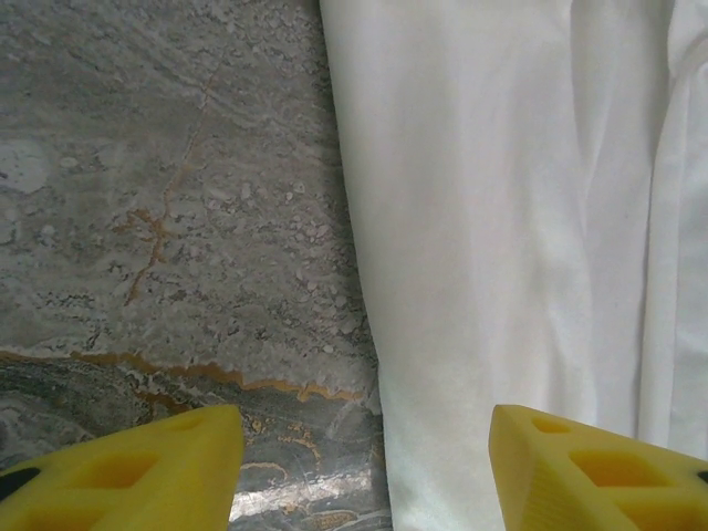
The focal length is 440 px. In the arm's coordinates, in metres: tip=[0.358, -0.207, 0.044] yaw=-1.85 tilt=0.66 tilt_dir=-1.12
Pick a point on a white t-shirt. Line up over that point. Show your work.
White t-shirt: pixel (498, 221)
Going straight down, the gripper lands at: (317, 395)
Offset right in the image ≈ 0.063 m
Offset up in the image ≈ 0.048 m
Image right, in the arm's axes = (cos(yaw), sin(yaw)) = (cos(-1.85), sin(-1.85)) = (-0.276, -0.961)
Image up, in the arm's axes = (-sin(yaw), cos(yaw)) = (0.961, -0.276)
Move = offset right × image right + offset up × image up = 0.063 × (-0.276, -0.961) + 0.048 × (0.961, -0.276) = (0.029, -0.074) m
Target = tip + move = (0.358, -0.207) + (0.029, -0.074) = (0.387, -0.281) m
Distance to move = √(0.029² + (-0.074)²) = 0.079 m
Lined up before moving (within 0.02 m)? 0.079 ≥ 0.02, so no
